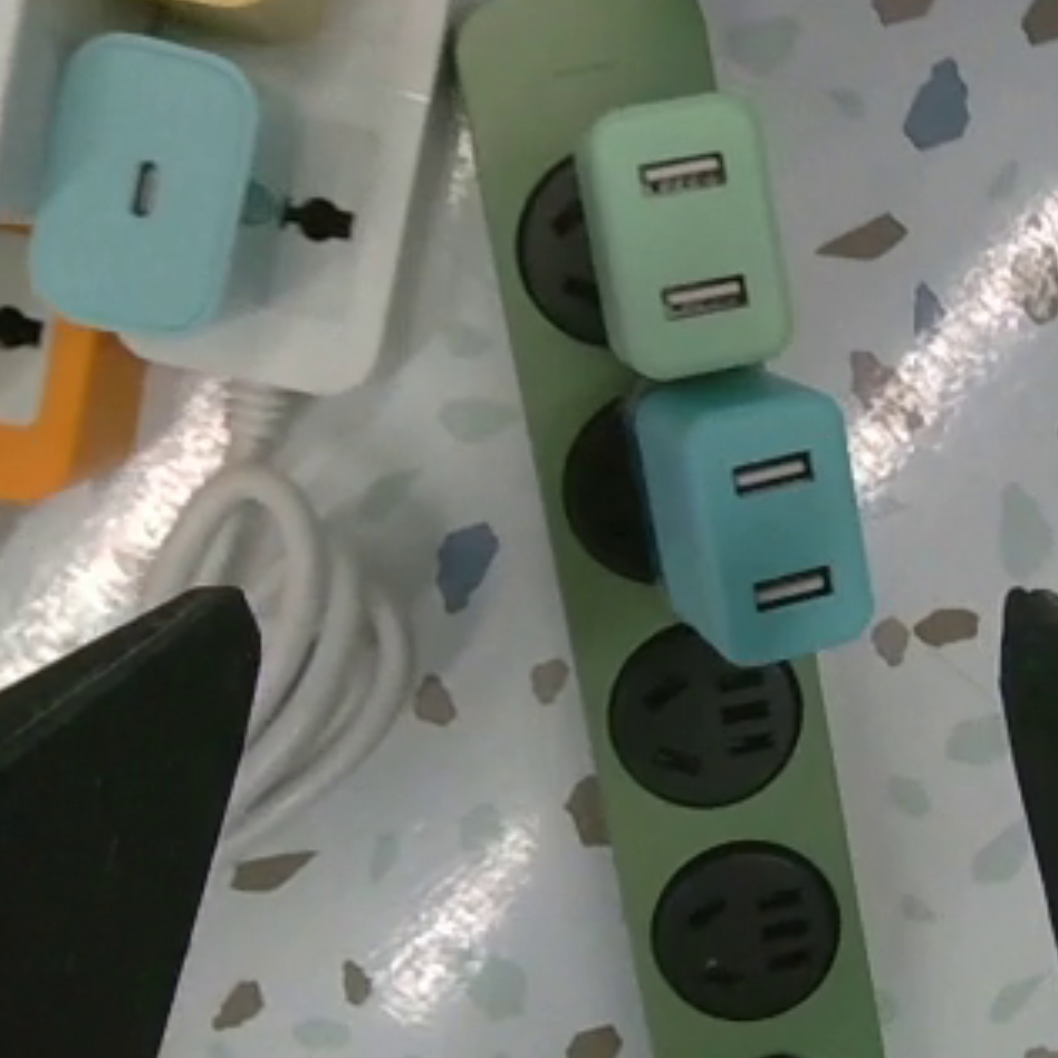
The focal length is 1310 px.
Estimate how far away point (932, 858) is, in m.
0.285
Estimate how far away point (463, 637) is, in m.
0.272
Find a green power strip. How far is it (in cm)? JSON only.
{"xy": [714, 751], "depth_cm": 24.7}
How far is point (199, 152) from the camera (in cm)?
18.7
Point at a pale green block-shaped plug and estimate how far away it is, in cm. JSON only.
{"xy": [677, 169], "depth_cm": 19.3}
